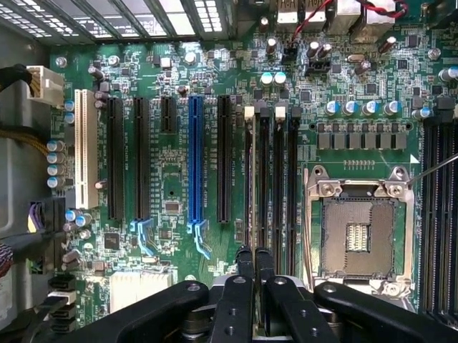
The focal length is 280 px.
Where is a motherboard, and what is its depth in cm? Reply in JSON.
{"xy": [205, 148], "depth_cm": 20.8}
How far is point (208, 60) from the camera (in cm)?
20.6
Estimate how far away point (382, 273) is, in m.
0.199
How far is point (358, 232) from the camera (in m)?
0.200
